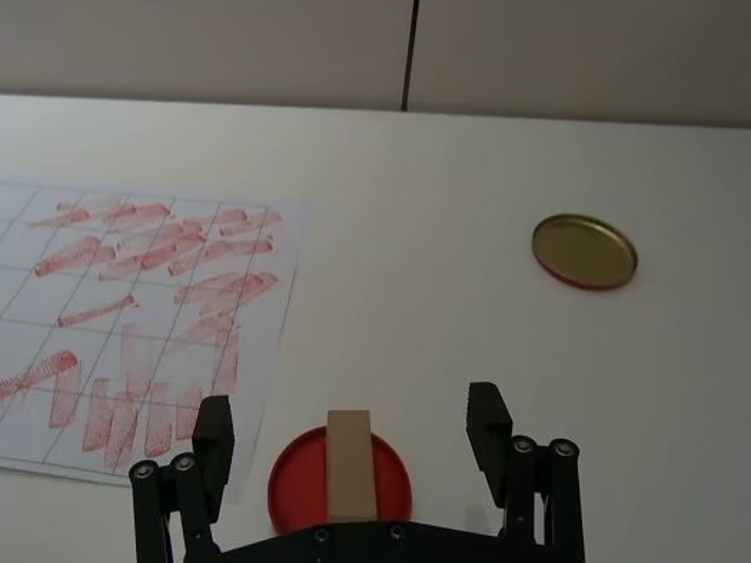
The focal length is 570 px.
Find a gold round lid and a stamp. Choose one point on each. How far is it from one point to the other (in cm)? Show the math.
Gold round lid: pixel (582, 252), depth ≈ 36.2 cm
Stamp: pixel (349, 465), depth ≈ 22.6 cm
Gap in the image plane ≈ 17.8 cm
Depth gap = 36.2 - 22.6 = 13.6 cm
Total distance = √(gap in the image plane² + depth gap²) = √(17.8² + 13.6²) = 22.4 cm
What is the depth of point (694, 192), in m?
0.41
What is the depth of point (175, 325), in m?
0.32
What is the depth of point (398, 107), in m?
0.48
